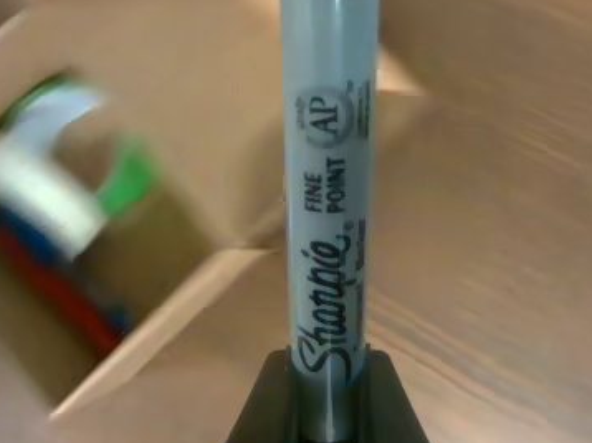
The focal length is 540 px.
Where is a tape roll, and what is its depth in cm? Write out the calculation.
Pixel: (17, 181)
Edges: (19, 214), (52, 163)
Span in the image = √((52 - 19)² + (214 - 163)²) = 61 px
Physical span ≈ 3.8 cm
Depth = focal length × physical span / span in the image = 540 × 3.8 / 61 = 33.6 cm
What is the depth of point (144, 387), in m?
0.378
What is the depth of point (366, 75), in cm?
6.5
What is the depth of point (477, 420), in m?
0.366
